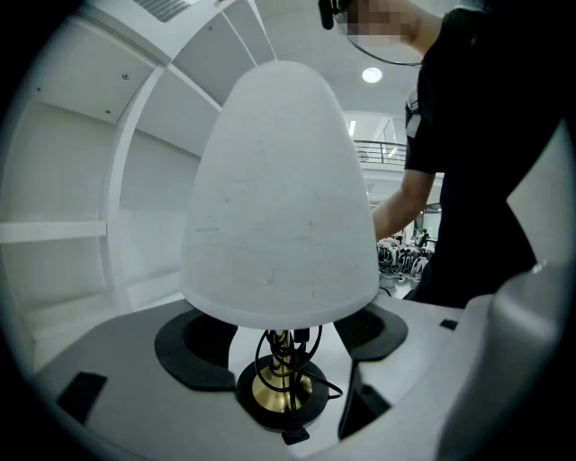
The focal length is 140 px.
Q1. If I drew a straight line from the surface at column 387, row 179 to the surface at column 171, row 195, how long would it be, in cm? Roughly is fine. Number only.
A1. 492

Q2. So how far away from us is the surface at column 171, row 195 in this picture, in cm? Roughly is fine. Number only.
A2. 38

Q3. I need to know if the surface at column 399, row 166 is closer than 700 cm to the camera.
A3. yes

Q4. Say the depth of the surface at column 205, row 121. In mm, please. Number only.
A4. 258

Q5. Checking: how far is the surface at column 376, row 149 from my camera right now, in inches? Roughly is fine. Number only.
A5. 136

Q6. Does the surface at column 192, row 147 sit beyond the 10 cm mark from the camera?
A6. yes

